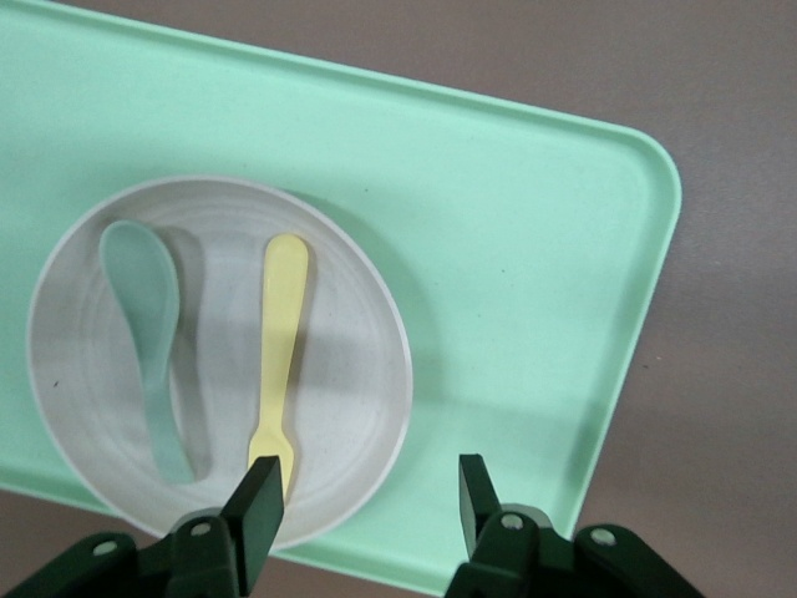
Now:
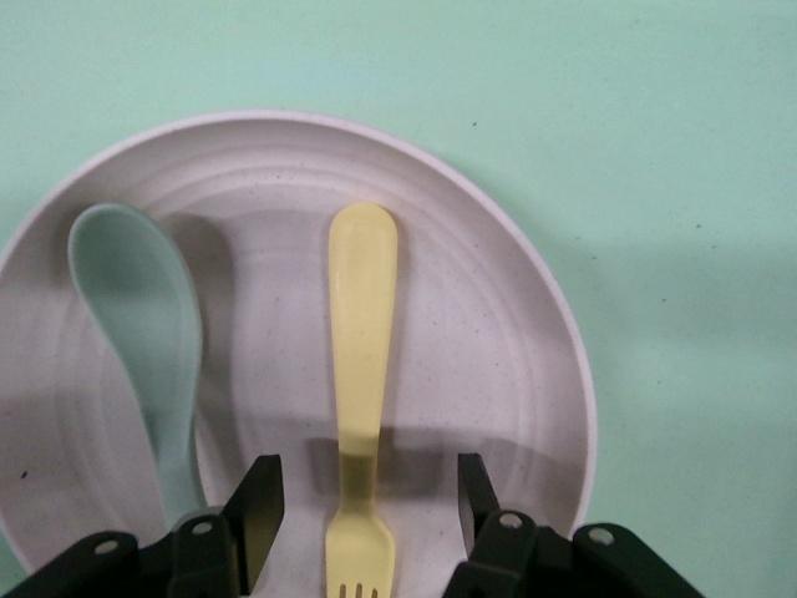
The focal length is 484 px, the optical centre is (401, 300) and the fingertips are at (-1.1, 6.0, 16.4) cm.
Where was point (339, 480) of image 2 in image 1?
[260, 408]
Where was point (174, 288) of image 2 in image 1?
[165, 276]
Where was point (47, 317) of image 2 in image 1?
[79, 284]
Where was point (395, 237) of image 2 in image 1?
[306, 259]
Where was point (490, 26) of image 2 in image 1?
[380, 130]
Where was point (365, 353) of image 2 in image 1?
[282, 330]
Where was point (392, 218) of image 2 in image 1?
[306, 246]
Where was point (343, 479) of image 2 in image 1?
[262, 408]
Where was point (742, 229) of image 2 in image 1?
[530, 276]
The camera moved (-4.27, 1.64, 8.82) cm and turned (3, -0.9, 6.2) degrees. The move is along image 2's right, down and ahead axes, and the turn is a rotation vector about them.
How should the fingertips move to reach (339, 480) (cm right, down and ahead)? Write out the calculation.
Match in image 1: (260, 408)
Lens distortion: small
Corrected for the turn = (260, 408) rotated by (-3, 0.9, -6.2) degrees = (280, 449)
Parallax in x = 280 - 339 = -59 px
Pixels from centre = 280 - 401 = -121 px
Depth = (focal length * move right - pixels from centre * move ahead) / parallax = (484 * (-4.27) - (-121) * 8.82) / (-59) = (-2066.68 - (-1067.22)) / (-59) = -999.46 / (-59) = 16.9 cm
Right of the camera = (x - centre x) * depth / focal length = (339 - 401) * 16.9 / 484 = -2.2 cm
Down from the camera = (y - centre y) * depth / focal length = (480 - 300) * 16.9 / 484 = 6.3 cm
Offset = (right, down, depth) - fingertips = (-2.2, 6.3, 16.9) - (-1.1, 6.0, 16.4) = (-1.1, 0.3, 0.5) cm
Would closing now pinch that exact spot? yes
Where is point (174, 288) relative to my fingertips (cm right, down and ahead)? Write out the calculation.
Match in image 1: (165, 276)
Lens distortion: small
Corrected for the turn = (165, 276) rotated by (-3, 0.9, -6.2) degrees = (174, 326)
Parallax in y = 326 - 288 = 38 px
Pixels from centre = 326 - 300 = 26 px
Depth = (focal length * move down - pixels from centre * move ahead) / parallax = (484 * 1.64 - 26 * 8.82) / 38 = (793.76 - 229.32) / 38 = 564.44 / 38 = 14.9 cm
Right of the camera = (x - centre x) * depth / focal length = (174 - 401) * 14.9 / 484 = -7.0 cm
Down from the camera = (y - centre y) * depth / focal length = (288 - 300) * 14.9 / 484 = -0.4 cm
Offset = (right, down, depth) - fingertips = (-7.0, -0.4, 14.9) - (-1.1, 6.0, 16.4) = (-5.9, -6.4, -1.5) cm
Would closing now pinch that exact spot? no
